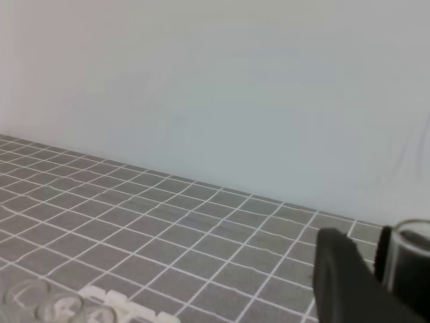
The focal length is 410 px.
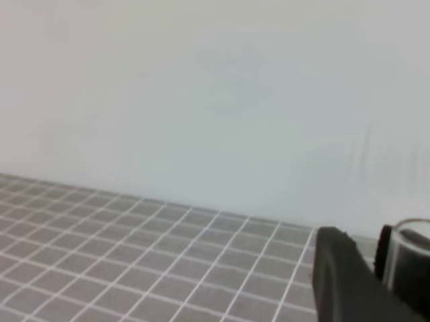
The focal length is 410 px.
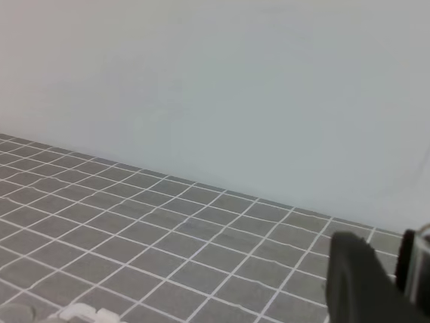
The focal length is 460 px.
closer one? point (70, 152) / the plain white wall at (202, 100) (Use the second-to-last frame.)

the plain white wall at (202, 100)

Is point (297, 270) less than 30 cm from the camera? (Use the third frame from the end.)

no

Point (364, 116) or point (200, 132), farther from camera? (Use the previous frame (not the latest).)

point (200, 132)

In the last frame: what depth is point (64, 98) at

roughly 73.8 cm

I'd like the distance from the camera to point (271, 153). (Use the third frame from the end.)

roughly 56.5 cm

